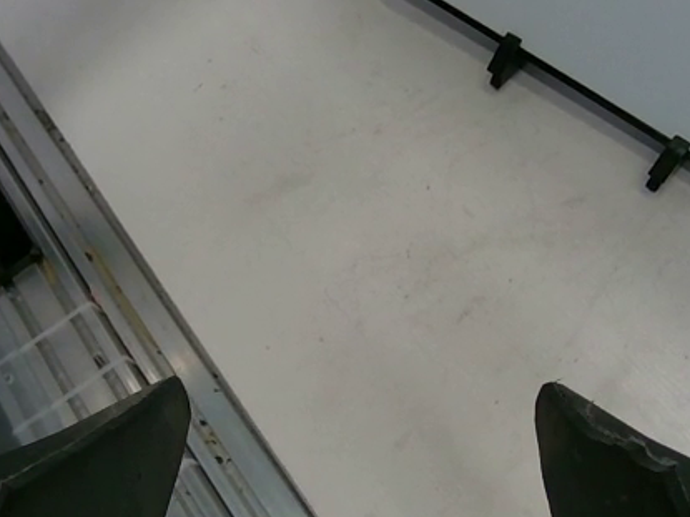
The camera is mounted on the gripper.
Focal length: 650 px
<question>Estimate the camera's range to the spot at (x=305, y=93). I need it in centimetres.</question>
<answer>55.4 cm</answer>
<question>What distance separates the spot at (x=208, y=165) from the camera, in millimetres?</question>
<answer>538 mm</answer>
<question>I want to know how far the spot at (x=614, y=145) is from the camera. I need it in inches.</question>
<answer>18.8 in</answer>
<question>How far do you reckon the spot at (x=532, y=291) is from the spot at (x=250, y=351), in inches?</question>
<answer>7.9 in</answer>
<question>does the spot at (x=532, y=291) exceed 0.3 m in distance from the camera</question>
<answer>yep</answer>
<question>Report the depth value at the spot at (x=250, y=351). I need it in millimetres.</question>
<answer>456 mm</answer>
